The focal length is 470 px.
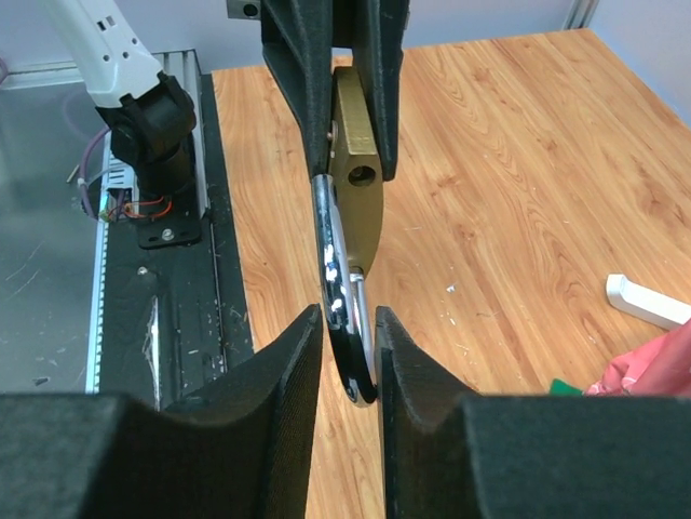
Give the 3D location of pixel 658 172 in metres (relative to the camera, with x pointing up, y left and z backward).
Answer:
(0.124, -0.445, -0.633)

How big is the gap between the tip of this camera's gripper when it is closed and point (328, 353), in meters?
0.335

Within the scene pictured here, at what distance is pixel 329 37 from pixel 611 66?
2.729ft

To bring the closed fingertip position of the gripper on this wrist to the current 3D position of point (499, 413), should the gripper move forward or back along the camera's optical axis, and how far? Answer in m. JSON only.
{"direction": "back", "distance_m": 0.116}

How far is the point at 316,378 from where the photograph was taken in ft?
0.460

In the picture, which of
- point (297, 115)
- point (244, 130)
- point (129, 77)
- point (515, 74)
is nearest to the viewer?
point (297, 115)

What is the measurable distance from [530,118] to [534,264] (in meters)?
0.278

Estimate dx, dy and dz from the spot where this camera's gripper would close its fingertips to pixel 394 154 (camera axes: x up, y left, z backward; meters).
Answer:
(0.055, -0.016, -0.010)

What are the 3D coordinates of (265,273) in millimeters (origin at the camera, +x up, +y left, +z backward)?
(-15, 90, -533)

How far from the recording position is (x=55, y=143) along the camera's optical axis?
65.0cm

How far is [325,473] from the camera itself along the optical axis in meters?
0.413

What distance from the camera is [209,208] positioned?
59.1cm

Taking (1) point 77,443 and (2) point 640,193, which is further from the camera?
(2) point 640,193

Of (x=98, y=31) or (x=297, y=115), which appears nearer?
(x=297, y=115)

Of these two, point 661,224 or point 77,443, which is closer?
point 77,443

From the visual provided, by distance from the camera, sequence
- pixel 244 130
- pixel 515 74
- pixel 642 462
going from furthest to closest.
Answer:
1. pixel 515 74
2. pixel 244 130
3. pixel 642 462

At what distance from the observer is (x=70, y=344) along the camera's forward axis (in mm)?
478

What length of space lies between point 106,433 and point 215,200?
587 millimetres

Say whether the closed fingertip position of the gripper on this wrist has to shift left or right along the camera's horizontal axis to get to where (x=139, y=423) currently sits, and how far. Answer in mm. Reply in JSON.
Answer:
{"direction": "left", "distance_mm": 19}

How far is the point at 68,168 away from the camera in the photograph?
0.623 metres

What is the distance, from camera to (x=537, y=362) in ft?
1.548

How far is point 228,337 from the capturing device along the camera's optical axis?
490mm

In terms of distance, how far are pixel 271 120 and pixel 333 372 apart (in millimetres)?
396

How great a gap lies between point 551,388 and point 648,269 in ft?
0.707

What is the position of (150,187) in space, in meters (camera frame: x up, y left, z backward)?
(0.086, 0.232, -0.564)

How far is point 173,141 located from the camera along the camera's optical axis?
1.673ft

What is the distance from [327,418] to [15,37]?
0.716 m
